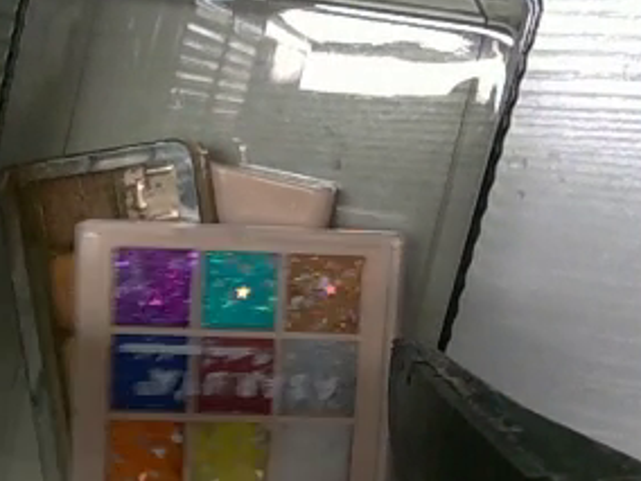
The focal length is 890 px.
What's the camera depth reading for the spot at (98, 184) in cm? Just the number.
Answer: 20.8
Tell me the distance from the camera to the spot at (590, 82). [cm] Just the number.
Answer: 21.0
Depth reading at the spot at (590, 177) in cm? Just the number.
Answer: 21.2
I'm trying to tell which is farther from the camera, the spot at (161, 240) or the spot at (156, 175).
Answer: spot at (156, 175)
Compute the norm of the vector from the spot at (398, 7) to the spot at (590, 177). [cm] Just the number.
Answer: 5.9
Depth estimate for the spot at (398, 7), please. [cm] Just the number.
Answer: 21.5
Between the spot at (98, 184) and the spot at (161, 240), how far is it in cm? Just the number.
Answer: 4.1
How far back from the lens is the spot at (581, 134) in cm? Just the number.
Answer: 21.1
